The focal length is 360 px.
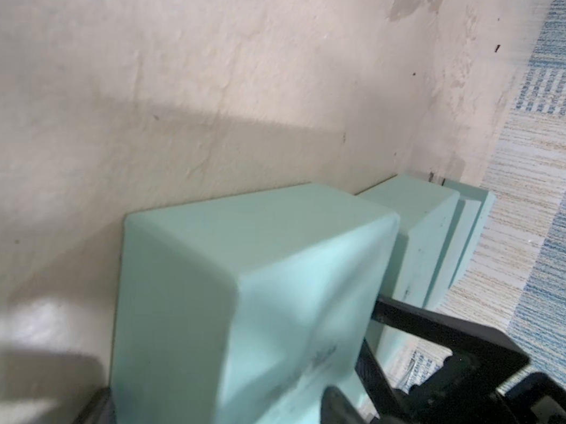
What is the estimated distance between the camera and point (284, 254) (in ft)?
0.266

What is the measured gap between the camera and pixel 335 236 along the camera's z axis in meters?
0.099

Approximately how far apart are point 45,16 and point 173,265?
4.9cm

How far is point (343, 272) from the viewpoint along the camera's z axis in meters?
0.108

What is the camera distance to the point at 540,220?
0.636 metres

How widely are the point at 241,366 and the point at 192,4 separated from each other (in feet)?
0.243

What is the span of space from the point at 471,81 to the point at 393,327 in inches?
9.40

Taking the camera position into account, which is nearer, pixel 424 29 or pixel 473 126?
pixel 424 29

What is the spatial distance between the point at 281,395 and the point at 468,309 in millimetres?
674

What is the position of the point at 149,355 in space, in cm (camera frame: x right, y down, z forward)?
(-3.1, 3.1, 8.1)

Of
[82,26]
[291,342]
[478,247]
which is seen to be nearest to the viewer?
[82,26]

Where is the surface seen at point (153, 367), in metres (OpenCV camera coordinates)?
(-0.031, 0.034, 0.081)

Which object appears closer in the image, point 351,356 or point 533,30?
point 351,356

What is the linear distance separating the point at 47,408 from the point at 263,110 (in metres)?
0.093

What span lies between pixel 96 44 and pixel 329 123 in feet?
0.326

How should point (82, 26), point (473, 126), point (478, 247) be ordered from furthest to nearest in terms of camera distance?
point (478, 247) → point (473, 126) → point (82, 26)

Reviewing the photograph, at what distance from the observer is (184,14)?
0.248ft

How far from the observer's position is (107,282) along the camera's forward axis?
0.082m

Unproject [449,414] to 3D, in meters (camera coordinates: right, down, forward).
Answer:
(0.070, 0.082, 0.175)

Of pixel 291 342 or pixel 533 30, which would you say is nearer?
pixel 291 342

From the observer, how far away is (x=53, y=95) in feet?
0.190

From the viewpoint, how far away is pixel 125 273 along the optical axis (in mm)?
82

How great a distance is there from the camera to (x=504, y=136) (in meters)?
0.651
